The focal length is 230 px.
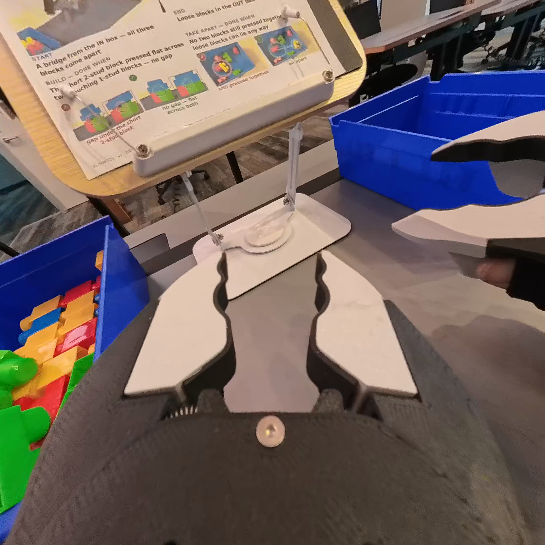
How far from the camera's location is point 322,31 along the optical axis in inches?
9.76

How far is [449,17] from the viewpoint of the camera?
1774 millimetres

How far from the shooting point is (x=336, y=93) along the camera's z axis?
9.80 inches

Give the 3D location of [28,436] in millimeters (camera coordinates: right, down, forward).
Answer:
(-192, 129, 180)

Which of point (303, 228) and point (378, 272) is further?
point (303, 228)

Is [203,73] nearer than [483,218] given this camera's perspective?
No

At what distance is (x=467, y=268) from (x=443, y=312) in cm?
8.4

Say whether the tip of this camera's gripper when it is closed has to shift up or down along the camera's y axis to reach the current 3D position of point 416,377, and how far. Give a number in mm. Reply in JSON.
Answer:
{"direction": "down", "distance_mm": 39}

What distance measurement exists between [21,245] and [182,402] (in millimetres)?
3991

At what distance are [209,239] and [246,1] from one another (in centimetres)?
28.8

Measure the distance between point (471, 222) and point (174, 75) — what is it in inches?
10.68

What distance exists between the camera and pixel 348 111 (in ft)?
1.258

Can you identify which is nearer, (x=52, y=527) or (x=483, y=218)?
(x=52, y=527)

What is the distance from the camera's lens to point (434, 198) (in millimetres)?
285

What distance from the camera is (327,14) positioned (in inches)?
9.86

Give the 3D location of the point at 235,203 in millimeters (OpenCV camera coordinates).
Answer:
(-77, -144, 478)

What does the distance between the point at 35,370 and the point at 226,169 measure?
9.733ft

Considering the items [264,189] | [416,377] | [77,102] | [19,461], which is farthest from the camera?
[264,189]

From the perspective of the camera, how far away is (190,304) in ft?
0.290

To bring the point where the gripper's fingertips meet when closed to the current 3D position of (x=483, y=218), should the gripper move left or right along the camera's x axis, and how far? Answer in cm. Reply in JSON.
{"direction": "right", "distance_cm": 11.3}

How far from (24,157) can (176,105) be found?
13.452ft

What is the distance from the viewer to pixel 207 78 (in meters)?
0.221

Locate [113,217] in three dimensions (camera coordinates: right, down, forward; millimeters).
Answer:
(-1170, -408, 1681)

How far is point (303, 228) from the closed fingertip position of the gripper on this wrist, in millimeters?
223

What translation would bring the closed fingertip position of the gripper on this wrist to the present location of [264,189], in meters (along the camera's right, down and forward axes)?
(-0.017, -0.167, 0.346)

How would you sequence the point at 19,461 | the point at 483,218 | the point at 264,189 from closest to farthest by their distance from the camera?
the point at 483,218, the point at 19,461, the point at 264,189

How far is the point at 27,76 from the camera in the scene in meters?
0.195
